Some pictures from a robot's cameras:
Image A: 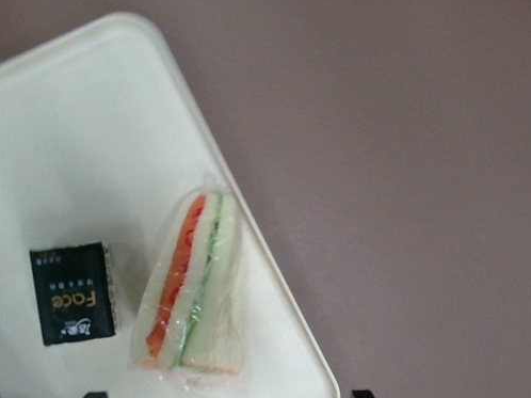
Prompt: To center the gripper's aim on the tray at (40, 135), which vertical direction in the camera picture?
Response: Up

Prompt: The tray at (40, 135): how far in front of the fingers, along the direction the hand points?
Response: 19.0 cm

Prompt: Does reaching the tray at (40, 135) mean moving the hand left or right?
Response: Left

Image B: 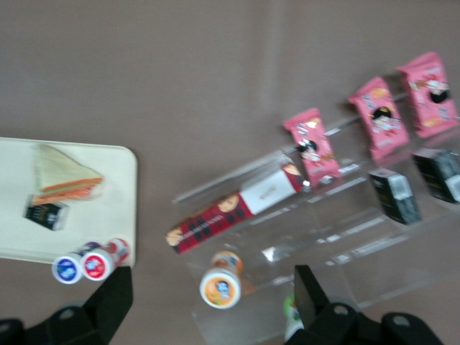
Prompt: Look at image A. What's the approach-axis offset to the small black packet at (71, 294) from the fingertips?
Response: 15.1 cm

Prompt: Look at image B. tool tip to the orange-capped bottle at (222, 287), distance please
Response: 25.3 cm

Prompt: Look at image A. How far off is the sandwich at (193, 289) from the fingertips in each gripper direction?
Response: Left by 4.3 cm, up by 0.3 cm and forward by 17.1 cm

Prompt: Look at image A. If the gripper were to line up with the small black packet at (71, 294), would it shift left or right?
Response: Left

